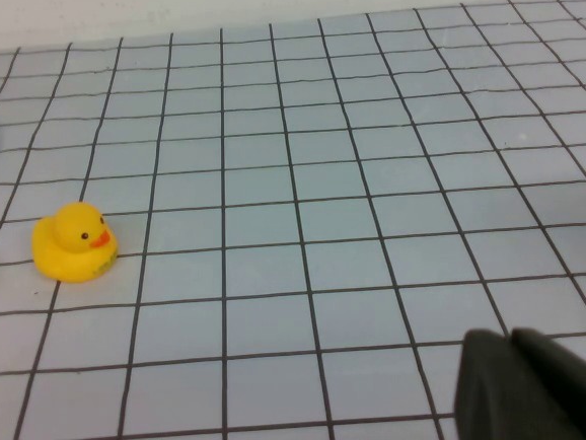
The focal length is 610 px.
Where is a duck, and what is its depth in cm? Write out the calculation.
Position in the image: (73, 241)
Edges: (37, 266), (107, 226)
Span in the image = √((107 − 37)² + (266 − 226)²) = 81 px
True span ≈ 4.2 cm
Distance = focal length × true span / span in the image = 610 × 4.2 / 81 = 31.6 cm
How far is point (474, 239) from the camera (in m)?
0.351
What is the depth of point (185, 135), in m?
0.433
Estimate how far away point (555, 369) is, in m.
0.095
